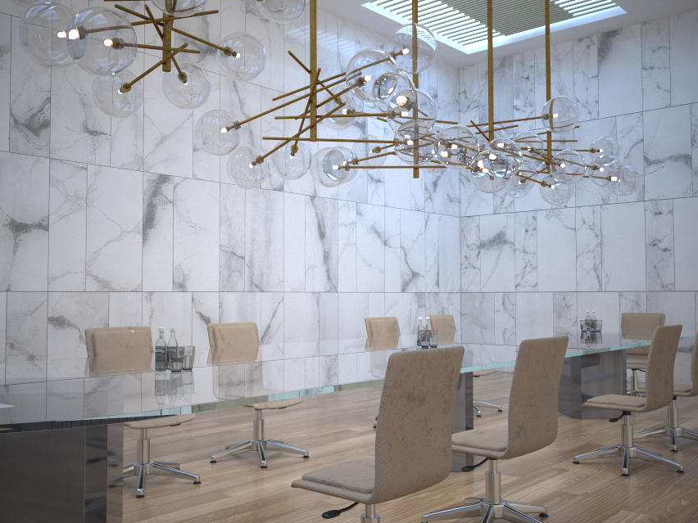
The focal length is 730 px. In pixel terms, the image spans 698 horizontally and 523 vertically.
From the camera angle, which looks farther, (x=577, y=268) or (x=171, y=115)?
(x=577, y=268)

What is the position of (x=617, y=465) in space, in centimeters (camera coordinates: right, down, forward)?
(189, 144, 513)

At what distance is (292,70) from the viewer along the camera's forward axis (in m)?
9.24

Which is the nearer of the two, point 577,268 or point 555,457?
point 555,457

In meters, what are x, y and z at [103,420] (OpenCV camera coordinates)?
(-0.75, 0.49, 2.22)

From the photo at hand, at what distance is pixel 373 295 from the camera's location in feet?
33.8

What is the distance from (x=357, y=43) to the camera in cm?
1022

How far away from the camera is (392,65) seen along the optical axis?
3798 millimetres

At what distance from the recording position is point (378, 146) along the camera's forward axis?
18.5 feet

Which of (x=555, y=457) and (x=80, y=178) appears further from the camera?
(x=80, y=178)

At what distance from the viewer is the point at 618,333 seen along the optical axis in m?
6.93

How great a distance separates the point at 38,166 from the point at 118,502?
173 inches

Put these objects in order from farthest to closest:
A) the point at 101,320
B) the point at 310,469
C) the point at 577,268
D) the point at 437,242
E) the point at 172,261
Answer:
the point at 437,242
the point at 577,268
the point at 172,261
the point at 101,320
the point at 310,469

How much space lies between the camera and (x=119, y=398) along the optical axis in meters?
2.63

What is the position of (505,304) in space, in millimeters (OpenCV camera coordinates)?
(2466, 670, 11421)

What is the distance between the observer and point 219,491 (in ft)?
14.7

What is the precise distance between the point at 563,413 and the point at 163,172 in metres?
4.84

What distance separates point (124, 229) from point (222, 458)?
2995 millimetres

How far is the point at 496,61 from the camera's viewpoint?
11.7 meters

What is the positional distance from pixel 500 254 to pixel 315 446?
21.4 feet

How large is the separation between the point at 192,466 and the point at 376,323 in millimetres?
2431

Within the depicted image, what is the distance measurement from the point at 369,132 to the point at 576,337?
505 cm

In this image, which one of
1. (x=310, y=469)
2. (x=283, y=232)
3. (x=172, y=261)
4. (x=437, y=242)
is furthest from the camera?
(x=437, y=242)
